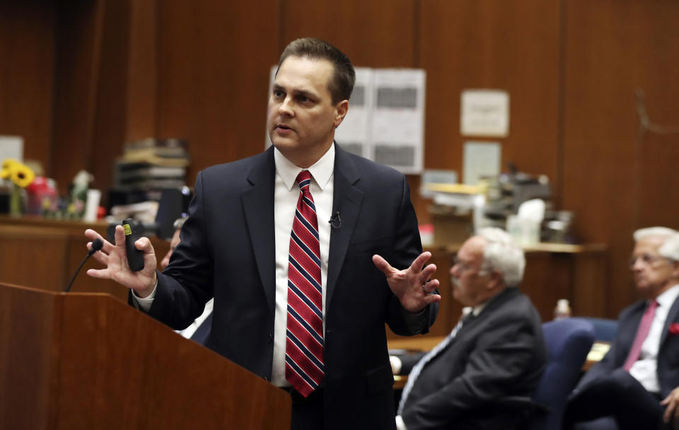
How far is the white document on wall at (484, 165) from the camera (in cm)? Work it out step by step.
Endpoints: (474, 141), (474, 184)
Physical size: about 30.0 cm
Size in pixels = 184 - 141 = 43 px
Focal length: about 1690 px
Distance from the camera = focal length * physical size / size in pixels = 1690 * 30.0 / 43 = 1179.1 cm
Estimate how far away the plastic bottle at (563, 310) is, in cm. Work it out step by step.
Endpoints: (563, 298), (563, 318)
Physical size: about 10.4 cm
Size in pixels = 318 - 298 = 20 px
Distance from the camera = focal length * physical size / size in pixels = 1690 * 10.4 / 20 = 878.8 cm
